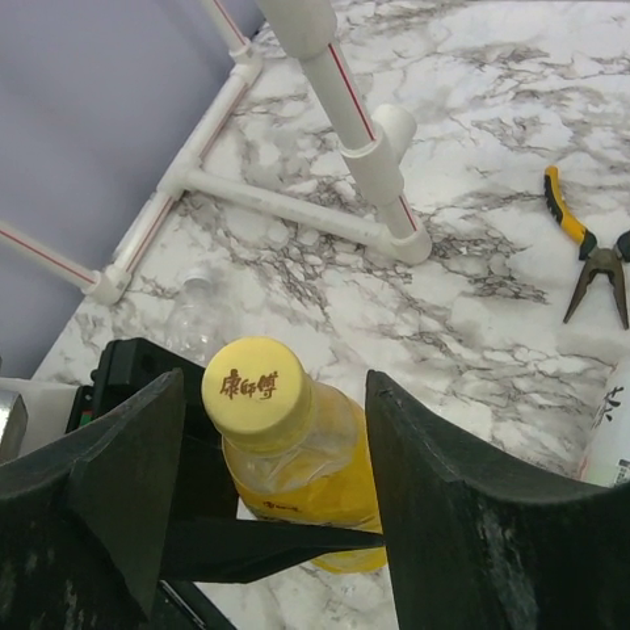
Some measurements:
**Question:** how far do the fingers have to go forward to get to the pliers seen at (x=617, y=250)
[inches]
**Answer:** 8.9

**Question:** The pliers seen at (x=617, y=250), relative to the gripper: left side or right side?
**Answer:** right

